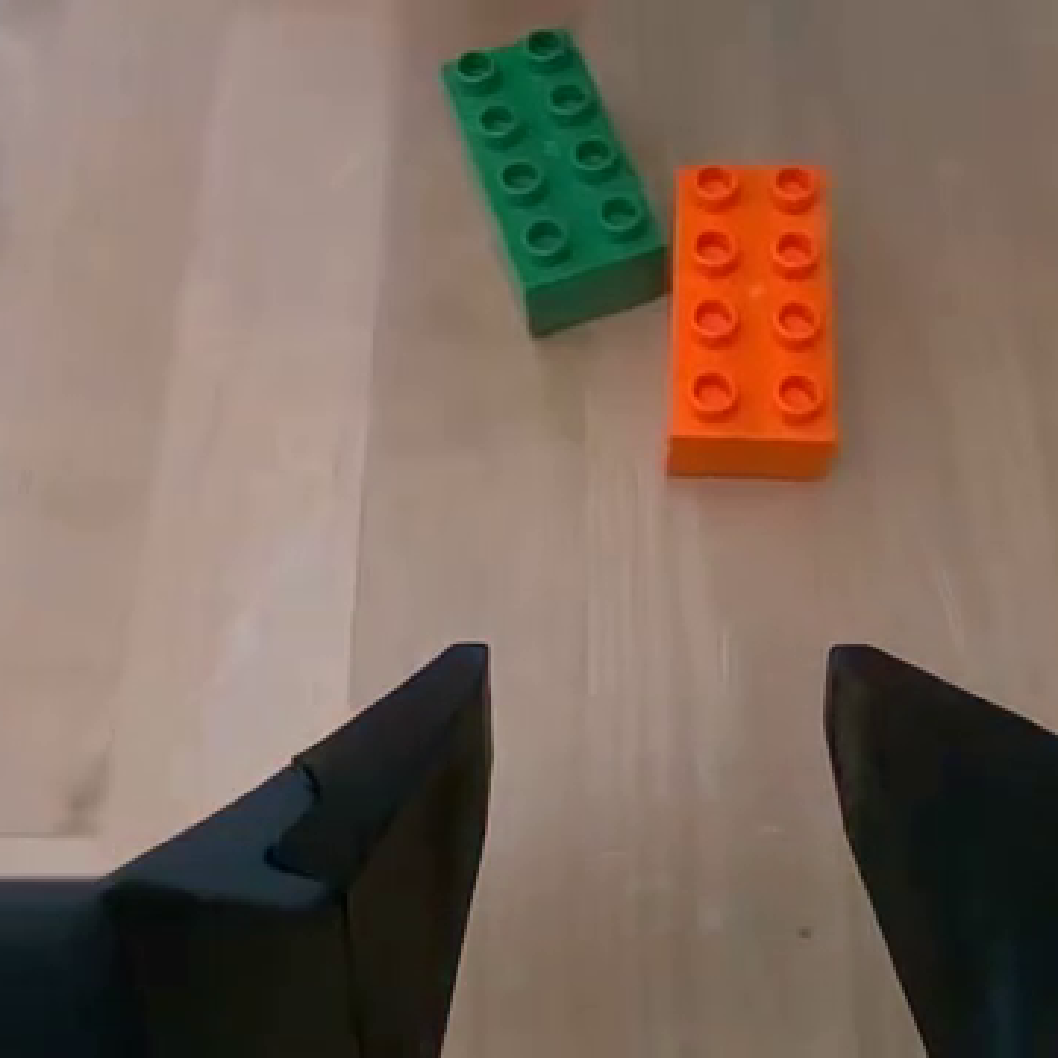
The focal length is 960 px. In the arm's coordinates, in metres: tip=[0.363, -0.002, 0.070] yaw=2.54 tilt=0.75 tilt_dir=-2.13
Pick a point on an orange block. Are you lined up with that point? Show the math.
Orange block: at (753, 312)
Spot straight below the gripper: (638, 794)
Offset right in the picture ≈ 0.024 m
Offset up in the picture ≈ 0.089 m
Picture right, in the arm's axes = (cos(yaw), sin(yaw)) = (cos(2.54), sin(2.54)) = (-0.824, 0.566)
Picture up, in the arm's axes = (-sin(yaw), cos(yaw)) = (-0.566, -0.824)
Move = offset right × picture right + offset up × picture up = 0.024 × (-0.824, 0.566) + 0.089 × (-0.566, -0.824) = (-0.070, -0.060) m
Goal = tip + move = (0.363, -0.002) + (-0.070, -0.060) = (0.293, -0.062) m
Distance to move = √((-0.070)² + (-0.060)²) = 0.092 m
Lined up (within 0.02 m)? 0.092 ≥ 0.02, so no
